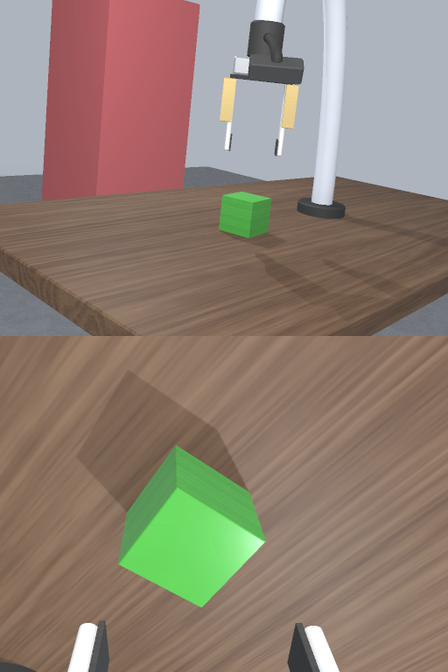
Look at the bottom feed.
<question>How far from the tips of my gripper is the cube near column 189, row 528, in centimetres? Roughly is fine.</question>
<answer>About 7 centimetres.</answer>
